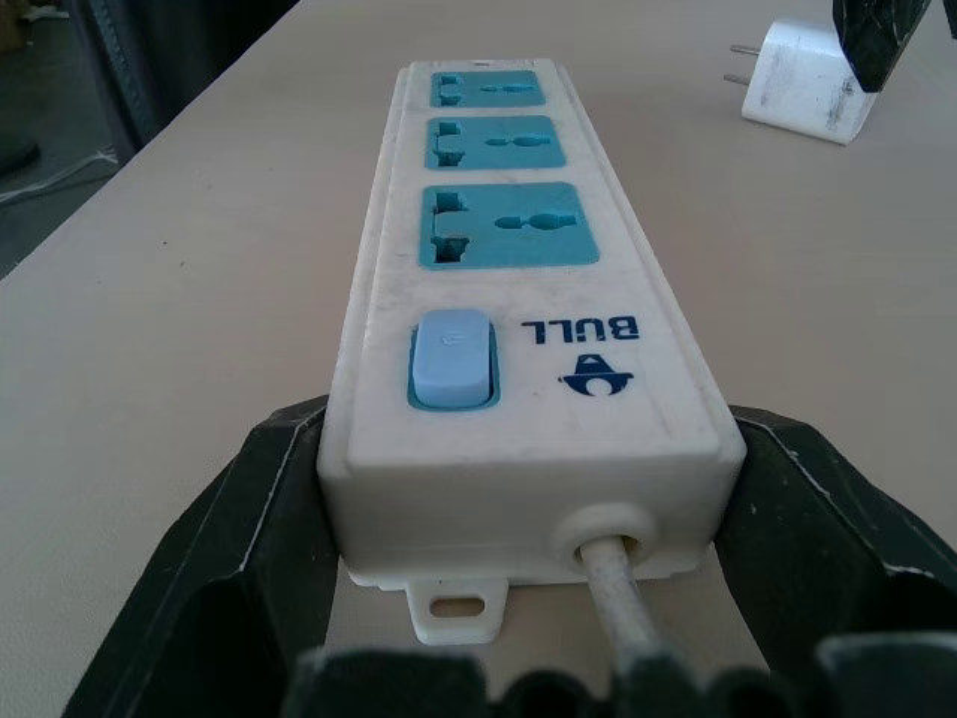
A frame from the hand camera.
Looking at the blue switch, how wide is it in centimeters? Leave out the unit.
1.1

What's the depth of the power strip in this frame in centimeters? Leave out the unit.
7.9

